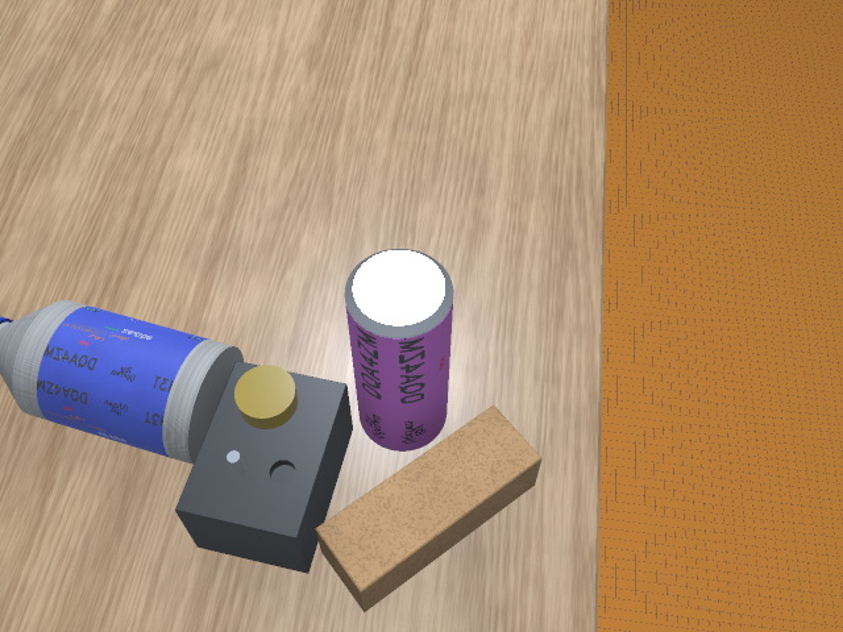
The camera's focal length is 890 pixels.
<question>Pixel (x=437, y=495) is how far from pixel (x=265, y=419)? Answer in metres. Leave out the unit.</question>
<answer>0.099</answer>
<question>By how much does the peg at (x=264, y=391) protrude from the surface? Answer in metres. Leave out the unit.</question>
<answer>0.013</answer>
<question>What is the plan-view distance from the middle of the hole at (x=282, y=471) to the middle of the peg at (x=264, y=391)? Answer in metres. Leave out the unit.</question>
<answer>0.042</answer>
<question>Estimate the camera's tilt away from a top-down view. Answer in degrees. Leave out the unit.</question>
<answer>33</answer>
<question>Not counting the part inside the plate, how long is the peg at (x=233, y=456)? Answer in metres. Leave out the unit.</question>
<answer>0.018</answer>
